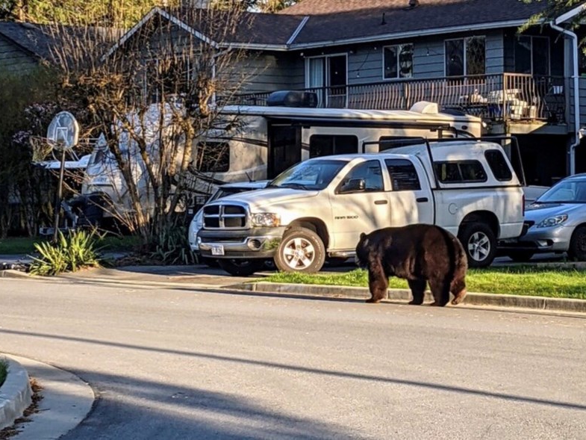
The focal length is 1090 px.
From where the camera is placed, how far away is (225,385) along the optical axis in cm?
911

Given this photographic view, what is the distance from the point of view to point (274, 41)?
116 ft

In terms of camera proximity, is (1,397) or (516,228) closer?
(1,397)

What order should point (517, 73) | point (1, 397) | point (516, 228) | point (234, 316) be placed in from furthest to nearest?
point (517, 73), point (516, 228), point (234, 316), point (1, 397)

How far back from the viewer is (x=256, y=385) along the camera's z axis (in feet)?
29.9

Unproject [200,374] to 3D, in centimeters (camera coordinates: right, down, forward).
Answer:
(-82, 137, 963)

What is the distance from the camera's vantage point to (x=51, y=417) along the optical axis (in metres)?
8.12

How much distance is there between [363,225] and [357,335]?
6.46 metres

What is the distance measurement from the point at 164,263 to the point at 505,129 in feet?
41.3

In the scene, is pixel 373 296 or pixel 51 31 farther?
pixel 51 31

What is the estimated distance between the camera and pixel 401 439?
719 centimetres

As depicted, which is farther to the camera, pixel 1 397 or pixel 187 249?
pixel 187 249

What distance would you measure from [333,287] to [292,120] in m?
9.09

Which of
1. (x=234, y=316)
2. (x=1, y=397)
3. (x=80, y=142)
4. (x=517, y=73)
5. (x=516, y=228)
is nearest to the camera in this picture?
(x=1, y=397)

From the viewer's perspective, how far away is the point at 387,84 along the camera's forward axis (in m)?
32.5

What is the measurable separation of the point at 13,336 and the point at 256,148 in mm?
12901

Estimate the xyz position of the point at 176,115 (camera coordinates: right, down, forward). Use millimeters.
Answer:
(-2253, -2022, 21033)

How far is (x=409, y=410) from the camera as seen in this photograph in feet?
26.5

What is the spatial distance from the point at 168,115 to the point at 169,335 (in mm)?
9933

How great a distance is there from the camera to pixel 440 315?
13.4 m

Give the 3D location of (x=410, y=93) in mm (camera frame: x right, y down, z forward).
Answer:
(3425, -3687, 31864)

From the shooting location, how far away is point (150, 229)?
21.8m

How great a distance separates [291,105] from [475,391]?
1810 cm
